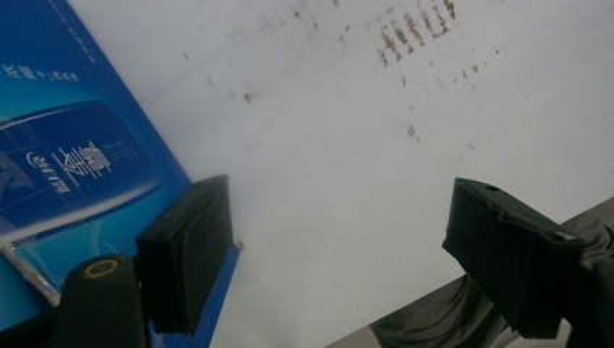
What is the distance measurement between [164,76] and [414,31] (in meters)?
0.208

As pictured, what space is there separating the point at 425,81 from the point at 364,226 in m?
0.141

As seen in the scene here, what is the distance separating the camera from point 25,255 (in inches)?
4.34

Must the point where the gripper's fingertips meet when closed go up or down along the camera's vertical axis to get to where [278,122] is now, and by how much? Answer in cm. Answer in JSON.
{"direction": "up", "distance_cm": 5.2}

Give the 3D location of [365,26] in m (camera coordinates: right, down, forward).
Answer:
(0.047, -0.120, 0.255)

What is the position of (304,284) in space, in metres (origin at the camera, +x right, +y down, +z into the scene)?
(-0.003, 0.109, 0.310)

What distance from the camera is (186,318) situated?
71 millimetres

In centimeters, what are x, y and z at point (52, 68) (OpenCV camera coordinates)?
(-14.3, -5.9, 17.5)

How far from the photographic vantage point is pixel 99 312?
53 millimetres

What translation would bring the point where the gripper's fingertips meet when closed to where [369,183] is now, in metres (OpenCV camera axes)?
(0.048, 0.001, 0.175)

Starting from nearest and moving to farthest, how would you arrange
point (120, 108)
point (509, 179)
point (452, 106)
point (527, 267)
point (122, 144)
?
point (527, 267) < point (122, 144) < point (120, 108) < point (452, 106) < point (509, 179)

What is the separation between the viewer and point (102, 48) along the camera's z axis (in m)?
0.243

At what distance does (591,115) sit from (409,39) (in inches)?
7.44

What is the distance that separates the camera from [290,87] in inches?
10.32

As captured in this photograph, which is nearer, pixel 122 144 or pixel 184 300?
pixel 184 300

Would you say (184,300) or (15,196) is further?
(15,196)

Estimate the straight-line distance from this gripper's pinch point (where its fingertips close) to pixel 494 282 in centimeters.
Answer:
5.5

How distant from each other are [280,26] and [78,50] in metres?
0.142

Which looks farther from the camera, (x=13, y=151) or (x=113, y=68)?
(x=113, y=68)

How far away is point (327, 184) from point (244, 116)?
9.5cm

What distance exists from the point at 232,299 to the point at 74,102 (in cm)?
21.7

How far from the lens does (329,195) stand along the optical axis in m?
0.288

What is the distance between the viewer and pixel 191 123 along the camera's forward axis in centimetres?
26.3

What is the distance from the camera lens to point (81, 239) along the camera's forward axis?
136 millimetres

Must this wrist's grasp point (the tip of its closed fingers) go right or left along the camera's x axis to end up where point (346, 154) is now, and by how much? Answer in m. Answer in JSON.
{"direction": "right", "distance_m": 0.025}

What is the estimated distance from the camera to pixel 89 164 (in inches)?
6.44

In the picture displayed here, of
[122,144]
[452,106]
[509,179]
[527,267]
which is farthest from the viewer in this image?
[509,179]
